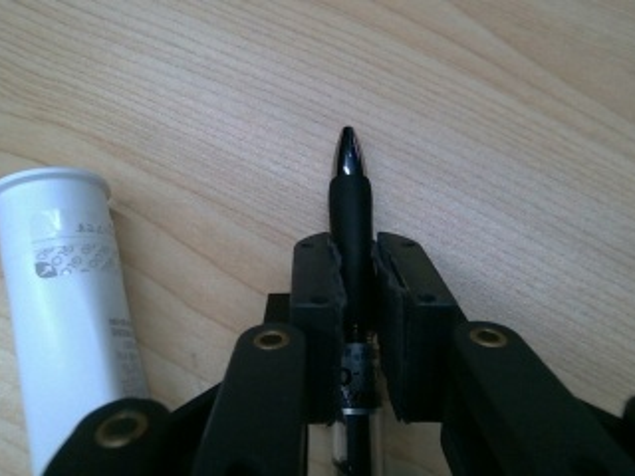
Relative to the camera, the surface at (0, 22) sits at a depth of 0.14 metres.
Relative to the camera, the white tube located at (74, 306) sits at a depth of 0.09 metres.
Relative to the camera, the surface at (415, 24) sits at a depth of 0.14 metres.
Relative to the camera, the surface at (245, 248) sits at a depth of 0.12 metres.
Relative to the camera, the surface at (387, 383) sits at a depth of 0.08 metres.
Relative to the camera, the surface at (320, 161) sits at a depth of 0.13 metres.
